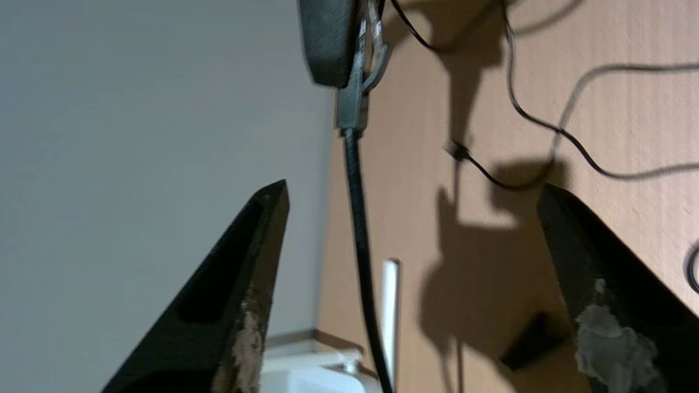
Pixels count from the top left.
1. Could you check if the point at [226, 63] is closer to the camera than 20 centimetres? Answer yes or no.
No
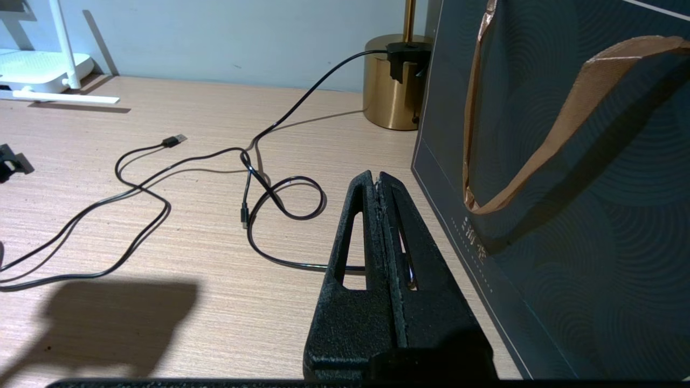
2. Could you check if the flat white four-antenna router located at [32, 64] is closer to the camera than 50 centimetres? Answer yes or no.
No
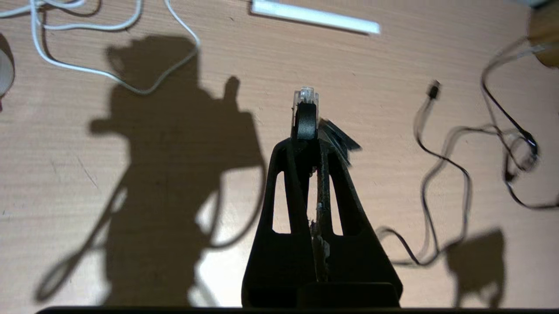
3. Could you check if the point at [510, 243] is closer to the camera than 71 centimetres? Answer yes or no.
Yes
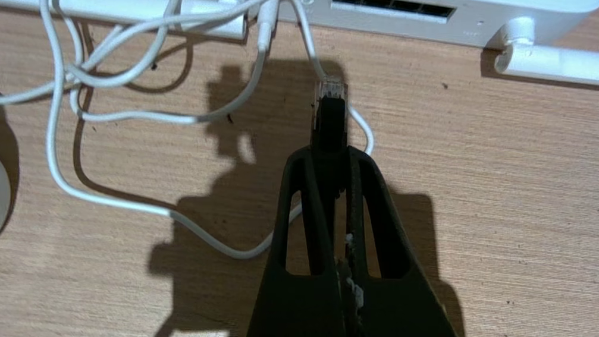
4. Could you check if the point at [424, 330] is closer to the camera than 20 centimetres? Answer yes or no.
Yes
